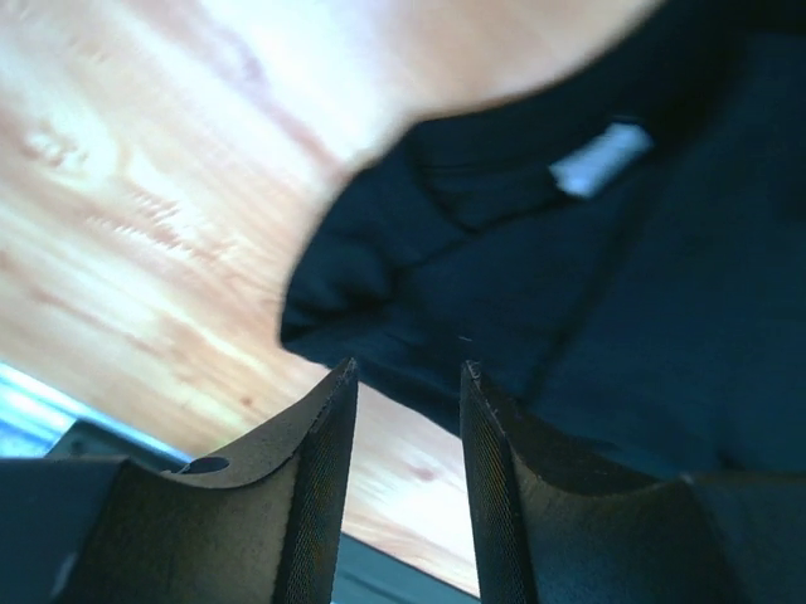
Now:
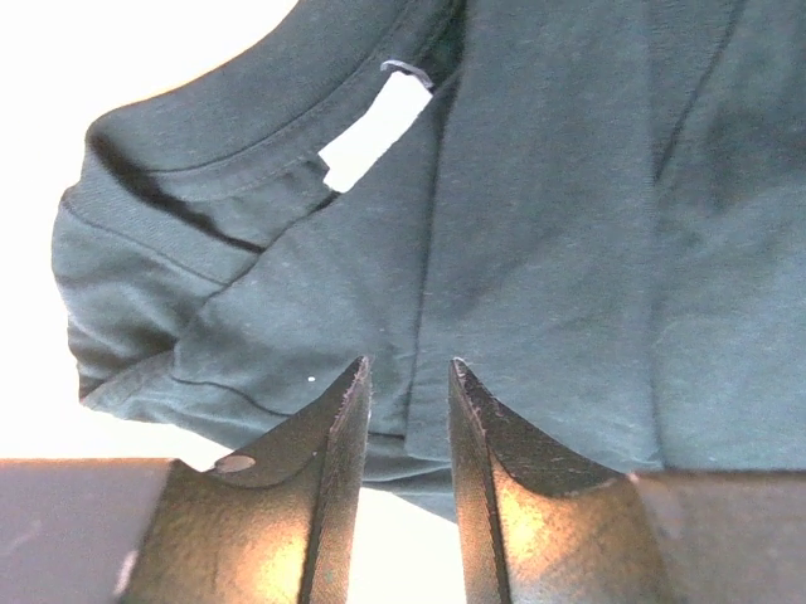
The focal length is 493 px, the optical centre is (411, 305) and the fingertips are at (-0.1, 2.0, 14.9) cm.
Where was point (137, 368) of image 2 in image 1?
[348, 319]
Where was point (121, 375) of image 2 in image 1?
[332, 324]
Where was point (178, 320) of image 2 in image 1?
[390, 283]
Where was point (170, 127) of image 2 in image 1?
[463, 137]
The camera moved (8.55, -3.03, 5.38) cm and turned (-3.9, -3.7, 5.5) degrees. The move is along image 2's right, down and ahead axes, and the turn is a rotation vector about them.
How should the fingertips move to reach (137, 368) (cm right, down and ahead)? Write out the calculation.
In image 1: (348, 319)
Lens distortion: small
Corrected for the turn = (348, 319) rotated by (3.9, 3.7, -5.5) degrees = (380, 290)
Parallax in x = 380 − 137 = 243 px
Pixels from centre = 380 − 411 = -31 px
Depth = (focal length × move right − pixels from centre × move ahead) / parallax = (493 × 8.55 − (-31) × 5.38) / 243 = (4215.15 − (-166.78)) / 243 = 4381.93 / 243 = 18.0 cm
Right of the camera = (x − centre x) × depth / focal length = (137 − 411) × 18.0 / 493 = -10.0 cm
Down from the camera = (y − centre y) × depth / focal length = (368 − 305) × 18.0 / 493 = 2.3 cm
From the fingertips = (right, down, depth) − fingertips = (-10.0, 2.3, 18.0) − (-0.1, 2.0, 14.9) = (-9.9, 0.3, 3.1) cm
If I closed now, would that point be between the fingertips? no
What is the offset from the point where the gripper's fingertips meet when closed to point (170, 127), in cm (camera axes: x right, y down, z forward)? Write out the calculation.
In image 1: (463, 137)
Lens distortion: small
Corrected for the turn = (463, 137) rotated by (3.9, 3.7, -5.5) degrees = (479, 91)
Parallax in x = 479 − 170 = 309 px
Pixels from centre = 479 − 411 = 68 px
Depth = (focal length × move right − pixels from centre × move ahead) / parallax = (493 × 8.55 − 68 × 5.38) / 309 = (4215.15 − 365.84) / 309 = 3849.31 / 309 = 12.5 cm
Right of the camera = (x − centre x) × depth / focal length = (170 − 411) × 12.5 / 493 = -6.1 cm
Down from the camera = (y − centre y) × depth / focal length = (127 − 305) × 12.5 / 493 = -4.5 cm
From the fingertips = (right, down, depth) − fingertips = (-6.1, -4.5, 12.5) − (-0.1, 2.0, 14.9) = (-6.0, -6.5, -2.4) cm
If I closed now, would that point be between the fingertips? no
